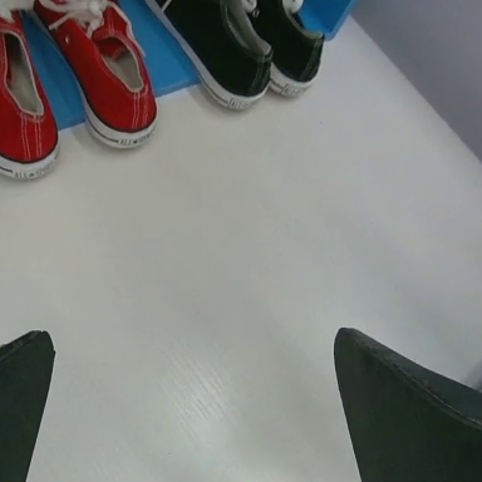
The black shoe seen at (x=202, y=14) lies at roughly 0.481 metres from the camera.
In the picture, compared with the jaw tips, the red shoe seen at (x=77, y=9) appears higher.
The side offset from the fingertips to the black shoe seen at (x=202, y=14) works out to 0.009 metres to the right.
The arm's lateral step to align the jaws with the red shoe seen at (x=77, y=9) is 0.105 metres to the left.
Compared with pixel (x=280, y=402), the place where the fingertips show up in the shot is higher.
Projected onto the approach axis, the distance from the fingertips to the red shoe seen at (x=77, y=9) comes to 0.384 metres.
